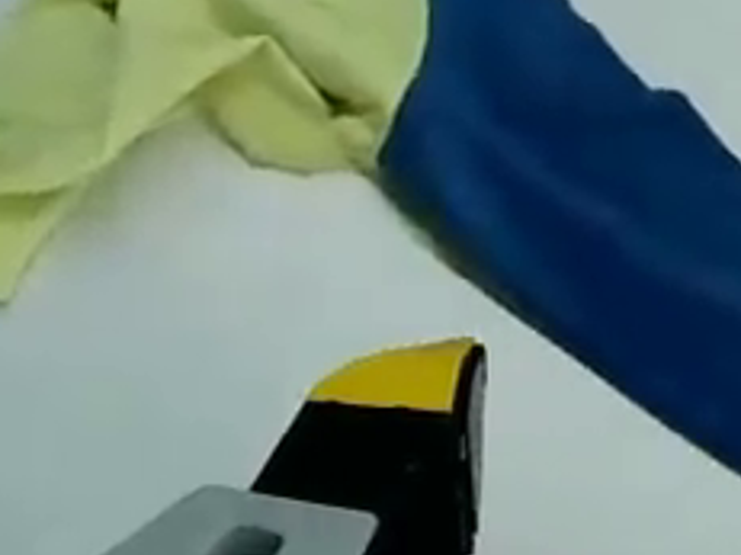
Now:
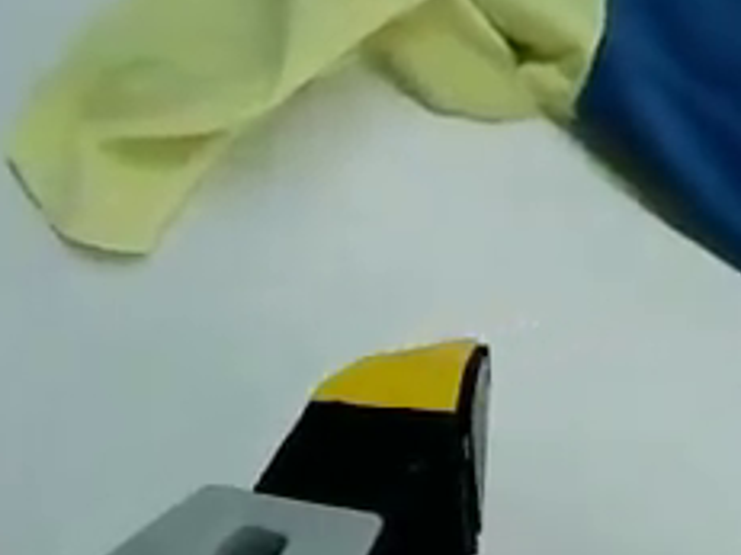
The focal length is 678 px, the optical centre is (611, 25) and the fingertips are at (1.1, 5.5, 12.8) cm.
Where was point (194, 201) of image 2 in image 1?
[46, 252]
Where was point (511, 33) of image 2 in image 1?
[325, 86]
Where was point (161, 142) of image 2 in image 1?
[15, 198]
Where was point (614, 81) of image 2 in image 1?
[416, 135]
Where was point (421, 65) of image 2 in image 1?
[241, 118]
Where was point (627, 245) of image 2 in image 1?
[426, 300]
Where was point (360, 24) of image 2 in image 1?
[185, 80]
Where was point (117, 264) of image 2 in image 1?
out of view
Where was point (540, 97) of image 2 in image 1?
[348, 150]
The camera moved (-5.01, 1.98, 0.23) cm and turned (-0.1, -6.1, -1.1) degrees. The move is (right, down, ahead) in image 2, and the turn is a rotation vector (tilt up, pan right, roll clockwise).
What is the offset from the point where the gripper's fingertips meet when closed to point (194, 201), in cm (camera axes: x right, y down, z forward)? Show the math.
Same point in image 1: (46, 252)
Lens distortion: too large to triangulate
Estimated depth ≈ 20.4 cm
Right of the camera ≈ -14.9 cm
Down from the camera ≈ 6.3 cm
Offset = (right, down, depth) - fingertips = (-14.9, 6.3, 20.4) - (1.1, 5.5, 12.8) = (-16.0, 0.8, 7.6) cm
Between the fingers? no
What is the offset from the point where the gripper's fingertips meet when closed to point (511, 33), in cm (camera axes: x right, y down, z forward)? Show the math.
Same point in image 1: (325, 86)
Lens distortion: too large to triangulate
Estimated depth ≈ 27.6 cm
Right of the camera = (x - centre x) * depth / focal length = (511 - 611) * 27.6 / 678 = -4.1 cm
Down from the camera = (y - centre y) * depth / focal length = (33 - 25) * 27.6 / 678 = 0.3 cm
Offset = (right, down, depth) - fingertips = (-4.1, 0.3, 27.6) - (1.1, 5.5, 12.8) = (-5.2, -5.2, 14.8) cm
Between the fingers? no
